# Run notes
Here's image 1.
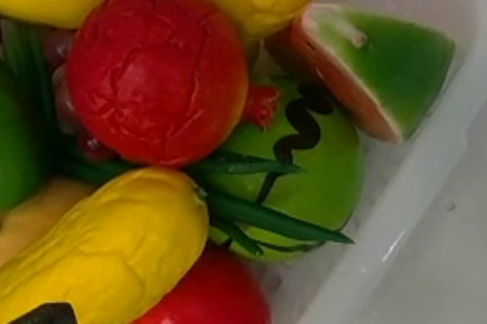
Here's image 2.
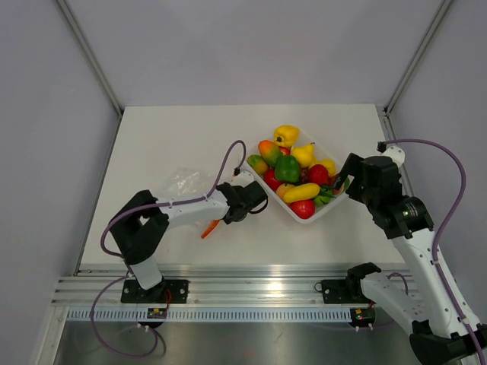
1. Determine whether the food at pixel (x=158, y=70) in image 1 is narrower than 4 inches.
Yes
